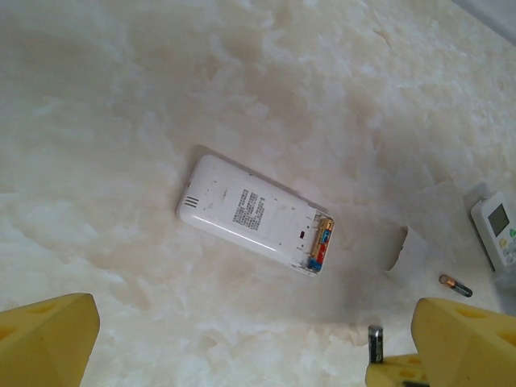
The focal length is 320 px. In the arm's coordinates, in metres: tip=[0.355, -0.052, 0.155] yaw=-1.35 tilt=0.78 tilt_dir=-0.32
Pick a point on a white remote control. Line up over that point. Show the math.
White remote control: at (250, 211)
Going straight down, the gripper lands at: (161, 279)
Error right in the image ≈ 0.057 m
Error up in the image ≈ 0.049 m
Image right, in the arm's axes = (cos(yaw), sin(yaw)) = (cos(-1.35), sin(-1.35)) = (0.219, -0.976)
Image up, in the arm's axes = (-sin(yaw), cos(yaw)) = (0.976, 0.219)
Move = error right * image right + error up * image up = 0.057 * (0.219, -0.976) + 0.049 * (0.976, 0.219) = (0.060, -0.045) m
Goal = tip + move = (0.355, -0.052) + (0.060, -0.045) = (0.415, -0.097) m
Distance to move = sqrt(0.060^2 + (-0.045)^2) = 0.075 m
Lined up before moving (within 0.02 m)? 0.075 >= 0.02, so no
